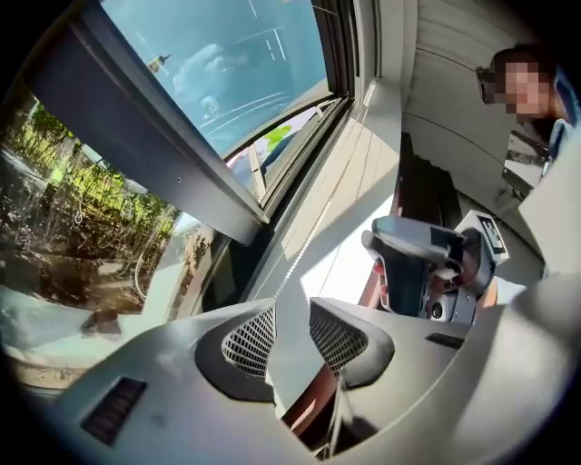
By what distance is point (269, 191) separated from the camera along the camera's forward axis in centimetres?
34.8

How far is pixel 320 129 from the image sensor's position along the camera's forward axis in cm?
40.8

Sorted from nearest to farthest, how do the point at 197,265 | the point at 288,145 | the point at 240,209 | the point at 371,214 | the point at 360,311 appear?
the point at 360,311, the point at 240,209, the point at 371,214, the point at 197,265, the point at 288,145

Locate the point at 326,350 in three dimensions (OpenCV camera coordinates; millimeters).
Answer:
(25, 88, 82)

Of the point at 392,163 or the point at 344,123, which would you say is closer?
the point at 392,163

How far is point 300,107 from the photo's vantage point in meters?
0.489

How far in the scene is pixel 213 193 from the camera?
0.671 feet

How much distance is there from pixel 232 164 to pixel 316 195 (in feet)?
1.228

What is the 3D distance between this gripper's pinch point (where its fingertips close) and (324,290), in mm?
213

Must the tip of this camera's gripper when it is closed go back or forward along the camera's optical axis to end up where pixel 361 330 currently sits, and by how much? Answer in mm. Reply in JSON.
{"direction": "back", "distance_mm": 55}

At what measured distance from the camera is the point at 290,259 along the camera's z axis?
1.132 ft

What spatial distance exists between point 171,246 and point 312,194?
618 mm

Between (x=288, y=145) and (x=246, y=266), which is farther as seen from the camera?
(x=288, y=145)

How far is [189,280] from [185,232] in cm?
21.1

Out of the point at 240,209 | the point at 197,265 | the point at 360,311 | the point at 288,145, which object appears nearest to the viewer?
the point at 360,311

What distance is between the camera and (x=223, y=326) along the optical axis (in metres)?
0.062

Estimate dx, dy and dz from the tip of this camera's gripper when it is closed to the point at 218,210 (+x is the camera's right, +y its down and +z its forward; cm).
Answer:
(-14.0, -9.2, 11.6)

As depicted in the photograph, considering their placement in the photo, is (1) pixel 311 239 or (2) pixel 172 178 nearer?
(2) pixel 172 178

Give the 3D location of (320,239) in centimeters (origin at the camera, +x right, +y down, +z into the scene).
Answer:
(7.0, 1.9, 34.3)

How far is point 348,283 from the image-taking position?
288mm

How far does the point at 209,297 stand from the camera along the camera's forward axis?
1.095ft

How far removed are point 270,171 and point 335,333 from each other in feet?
1.523

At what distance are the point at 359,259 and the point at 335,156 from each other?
0.353 meters

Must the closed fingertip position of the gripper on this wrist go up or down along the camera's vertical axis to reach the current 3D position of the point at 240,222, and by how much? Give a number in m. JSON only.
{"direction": "up", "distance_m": 0.073}

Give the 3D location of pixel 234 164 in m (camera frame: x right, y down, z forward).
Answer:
(-0.235, -0.274, 0.502)

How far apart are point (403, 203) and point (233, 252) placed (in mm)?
552

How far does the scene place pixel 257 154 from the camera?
461 millimetres
